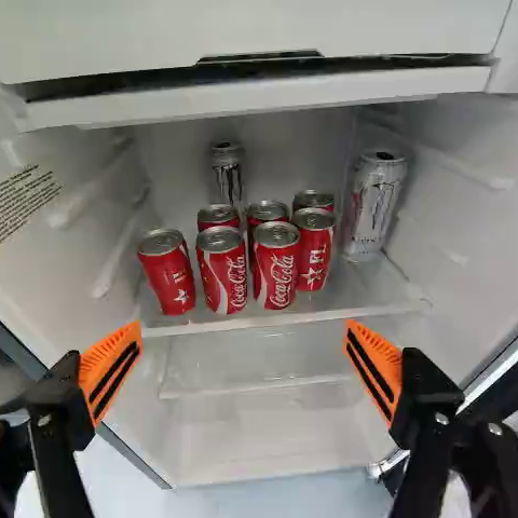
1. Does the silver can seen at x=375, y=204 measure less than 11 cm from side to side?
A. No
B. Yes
B.
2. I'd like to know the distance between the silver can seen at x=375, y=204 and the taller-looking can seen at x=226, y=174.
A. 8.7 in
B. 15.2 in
A.
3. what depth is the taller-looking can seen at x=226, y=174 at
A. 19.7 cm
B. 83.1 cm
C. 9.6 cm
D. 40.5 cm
D.
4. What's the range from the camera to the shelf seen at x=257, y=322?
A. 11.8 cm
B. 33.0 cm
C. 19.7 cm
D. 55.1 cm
B.
